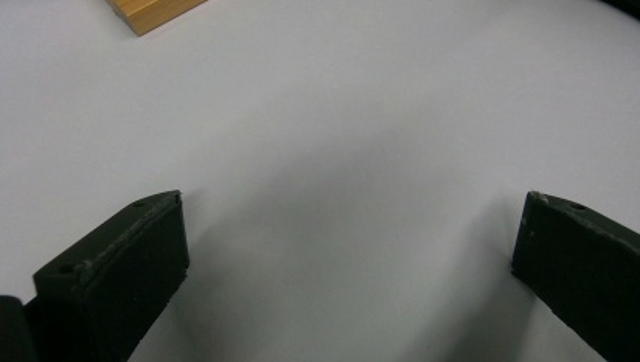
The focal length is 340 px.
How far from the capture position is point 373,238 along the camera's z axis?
4.12 inches

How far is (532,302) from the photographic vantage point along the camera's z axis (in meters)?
0.092

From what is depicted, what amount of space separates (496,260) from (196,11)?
0.151 meters

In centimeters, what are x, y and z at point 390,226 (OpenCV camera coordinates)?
(2.2, 1.4, 10.6)

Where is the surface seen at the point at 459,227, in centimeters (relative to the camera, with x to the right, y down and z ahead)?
(4.4, 1.5, 10.6)

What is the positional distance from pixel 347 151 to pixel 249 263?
0.049 m

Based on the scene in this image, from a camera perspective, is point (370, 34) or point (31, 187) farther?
point (370, 34)

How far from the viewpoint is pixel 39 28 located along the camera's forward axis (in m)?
0.141

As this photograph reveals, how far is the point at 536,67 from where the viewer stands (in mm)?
133

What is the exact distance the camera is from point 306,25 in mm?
142

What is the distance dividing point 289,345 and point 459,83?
11.0 centimetres

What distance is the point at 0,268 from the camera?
0.330ft

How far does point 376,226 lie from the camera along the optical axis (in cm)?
10.6

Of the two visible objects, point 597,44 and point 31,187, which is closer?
point 31,187

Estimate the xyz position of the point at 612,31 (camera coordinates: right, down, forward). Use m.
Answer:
(0.123, -0.063, 0.140)

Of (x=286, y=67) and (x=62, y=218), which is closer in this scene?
(x=62, y=218)

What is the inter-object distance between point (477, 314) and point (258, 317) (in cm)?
6.2

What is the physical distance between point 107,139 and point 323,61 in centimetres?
8.5

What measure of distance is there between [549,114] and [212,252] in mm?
128

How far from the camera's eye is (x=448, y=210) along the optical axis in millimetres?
108

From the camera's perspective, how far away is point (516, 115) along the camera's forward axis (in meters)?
0.123
